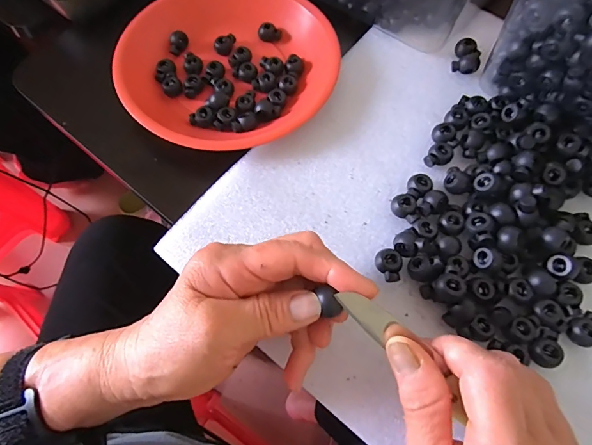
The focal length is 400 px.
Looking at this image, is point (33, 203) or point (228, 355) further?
point (33, 203)

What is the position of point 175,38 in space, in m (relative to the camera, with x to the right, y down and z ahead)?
(-0.114, -0.174, 0.356)

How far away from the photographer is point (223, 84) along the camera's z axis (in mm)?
341

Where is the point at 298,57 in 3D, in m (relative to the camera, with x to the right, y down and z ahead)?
(0.002, -0.156, 0.367)

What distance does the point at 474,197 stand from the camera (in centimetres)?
30.6

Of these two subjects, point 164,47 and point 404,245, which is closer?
point 404,245

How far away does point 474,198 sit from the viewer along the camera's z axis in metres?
0.31

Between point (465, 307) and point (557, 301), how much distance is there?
0.202ft

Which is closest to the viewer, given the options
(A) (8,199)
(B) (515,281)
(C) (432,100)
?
(B) (515,281)

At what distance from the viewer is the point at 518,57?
1.033 ft

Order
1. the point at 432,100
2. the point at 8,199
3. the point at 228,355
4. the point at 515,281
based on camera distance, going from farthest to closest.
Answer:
1. the point at 8,199
2. the point at 432,100
3. the point at 515,281
4. the point at 228,355

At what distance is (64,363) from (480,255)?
0.902 ft

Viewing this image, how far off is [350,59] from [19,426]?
0.37m

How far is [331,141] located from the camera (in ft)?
1.07

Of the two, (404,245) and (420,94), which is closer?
(404,245)

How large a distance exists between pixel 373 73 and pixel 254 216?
17.6cm

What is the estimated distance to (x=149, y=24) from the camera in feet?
1.15

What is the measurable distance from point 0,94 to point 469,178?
32.16 inches

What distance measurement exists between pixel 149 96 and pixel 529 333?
335mm

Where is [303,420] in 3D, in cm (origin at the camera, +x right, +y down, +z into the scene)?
(1.1, 41.5, 86.8)

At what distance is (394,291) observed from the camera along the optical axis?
283mm

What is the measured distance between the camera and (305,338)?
243 millimetres

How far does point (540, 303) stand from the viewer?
0.28m
